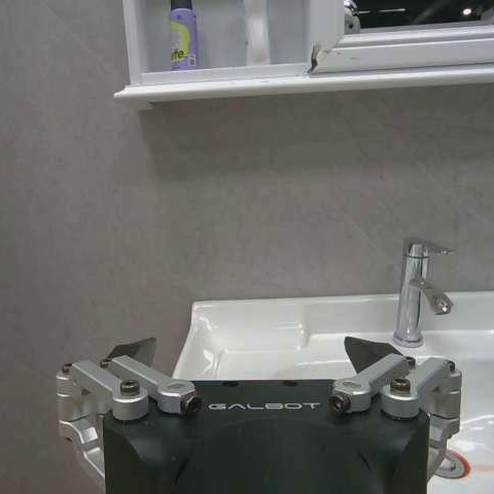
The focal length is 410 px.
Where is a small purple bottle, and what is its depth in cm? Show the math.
Pixel: (181, 18)
Edges: (170, 35), (196, 34)
Apparent size = √((196 - 170)² + (35 - 34)²) = 26 px
Actual size ≈ 4.0 cm
Depth = focal length × actual size / apparent size = 410 × 4.0 / 26 = 63.1 cm
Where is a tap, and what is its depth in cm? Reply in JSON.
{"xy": [417, 249], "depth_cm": 65.4}
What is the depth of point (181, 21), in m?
0.611
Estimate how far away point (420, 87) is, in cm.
68.3
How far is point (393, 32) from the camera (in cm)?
57.8
